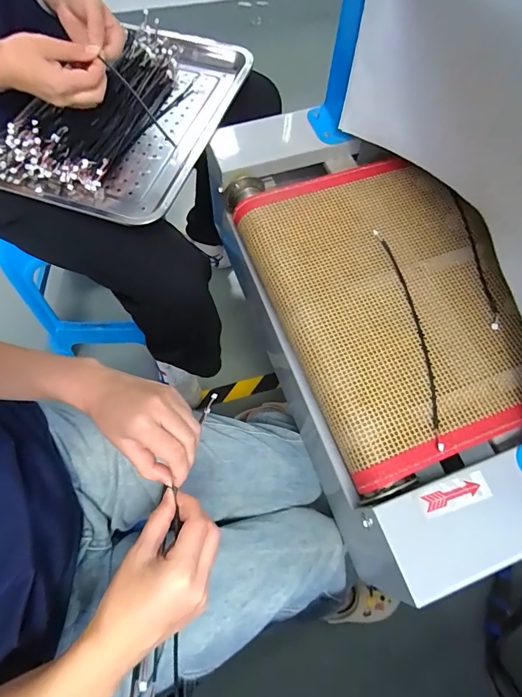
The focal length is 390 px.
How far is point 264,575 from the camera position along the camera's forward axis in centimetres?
44.6

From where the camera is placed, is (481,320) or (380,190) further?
(380,190)

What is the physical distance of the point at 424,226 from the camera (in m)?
0.51

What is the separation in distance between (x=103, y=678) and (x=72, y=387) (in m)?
0.21

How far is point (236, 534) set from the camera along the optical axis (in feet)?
1.56

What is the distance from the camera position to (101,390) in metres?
0.34

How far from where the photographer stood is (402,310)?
466 mm

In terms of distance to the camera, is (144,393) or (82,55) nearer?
(144,393)

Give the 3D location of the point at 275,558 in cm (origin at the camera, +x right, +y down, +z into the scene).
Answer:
(1.7, 24.8, 45.9)

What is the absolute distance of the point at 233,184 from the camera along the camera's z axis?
550mm

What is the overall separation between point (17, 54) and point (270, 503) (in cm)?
64.8

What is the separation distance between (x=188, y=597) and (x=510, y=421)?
0.36 m

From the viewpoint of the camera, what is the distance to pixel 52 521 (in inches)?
14.24

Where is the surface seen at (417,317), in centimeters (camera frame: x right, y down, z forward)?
(18.5, -3.7, 46.2)

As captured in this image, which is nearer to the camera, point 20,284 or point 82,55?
point 82,55

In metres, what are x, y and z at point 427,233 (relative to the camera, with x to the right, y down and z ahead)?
(0.216, -0.150, 0.505)

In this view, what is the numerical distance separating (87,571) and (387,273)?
47.5 centimetres

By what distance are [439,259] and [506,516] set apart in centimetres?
29.9

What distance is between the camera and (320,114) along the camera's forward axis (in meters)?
0.57

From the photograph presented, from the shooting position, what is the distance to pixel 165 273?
0.56 meters

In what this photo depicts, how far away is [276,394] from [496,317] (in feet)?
2.06

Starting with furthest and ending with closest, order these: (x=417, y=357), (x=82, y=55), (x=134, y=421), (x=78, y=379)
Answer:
(x=82, y=55), (x=417, y=357), (x=78, y=379), (x=134, y=421)

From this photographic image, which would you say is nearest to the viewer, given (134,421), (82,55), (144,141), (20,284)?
(134,421)
